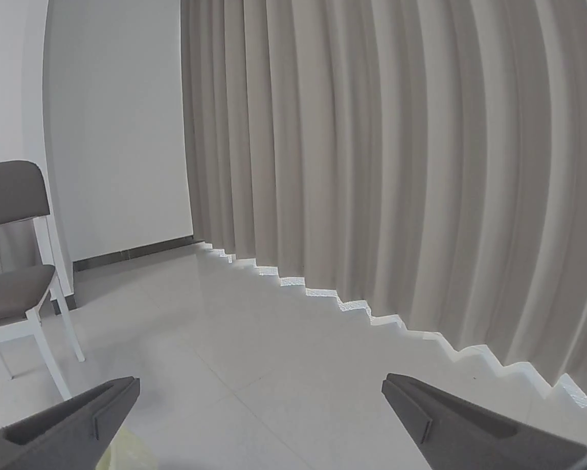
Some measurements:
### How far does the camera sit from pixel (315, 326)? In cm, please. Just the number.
107.1

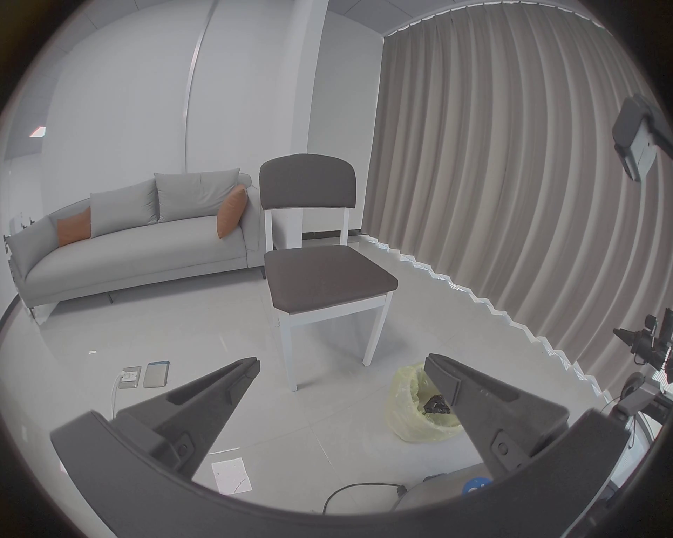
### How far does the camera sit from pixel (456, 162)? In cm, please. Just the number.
126.6

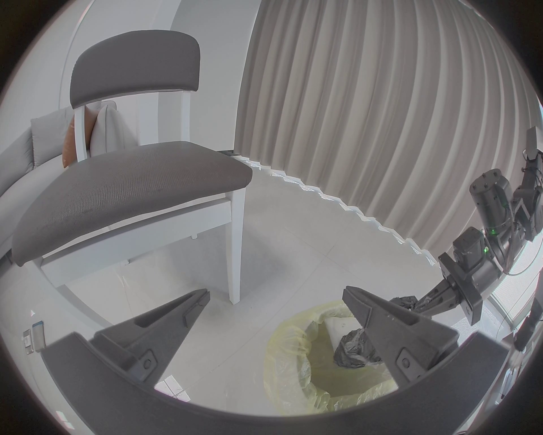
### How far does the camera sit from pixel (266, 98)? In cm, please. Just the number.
137.4

